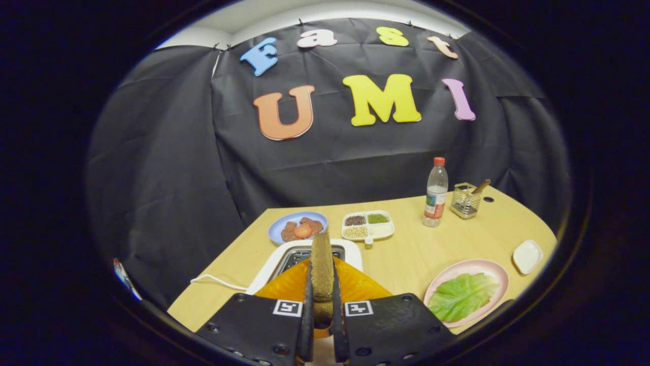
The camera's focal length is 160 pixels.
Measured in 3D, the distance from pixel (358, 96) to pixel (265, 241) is 816 mm.
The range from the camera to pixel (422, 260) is 302 mm.
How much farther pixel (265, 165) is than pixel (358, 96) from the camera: 104 mm.
